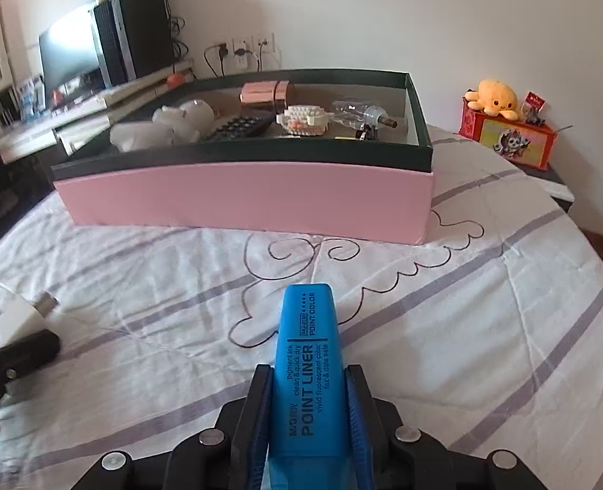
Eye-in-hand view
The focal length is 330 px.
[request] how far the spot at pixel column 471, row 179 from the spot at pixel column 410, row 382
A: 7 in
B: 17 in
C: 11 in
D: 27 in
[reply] A
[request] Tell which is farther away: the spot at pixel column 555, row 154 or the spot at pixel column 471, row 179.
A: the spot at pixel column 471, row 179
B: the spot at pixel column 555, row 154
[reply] B
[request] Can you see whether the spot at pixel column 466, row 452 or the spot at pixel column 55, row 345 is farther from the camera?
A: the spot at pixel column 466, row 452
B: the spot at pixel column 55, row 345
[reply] B
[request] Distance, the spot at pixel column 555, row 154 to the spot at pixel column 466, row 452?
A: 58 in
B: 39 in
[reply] A
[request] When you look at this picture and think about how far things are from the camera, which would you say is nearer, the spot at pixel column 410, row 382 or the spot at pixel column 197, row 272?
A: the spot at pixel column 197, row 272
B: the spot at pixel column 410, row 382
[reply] B
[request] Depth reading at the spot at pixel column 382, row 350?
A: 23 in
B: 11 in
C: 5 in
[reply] C
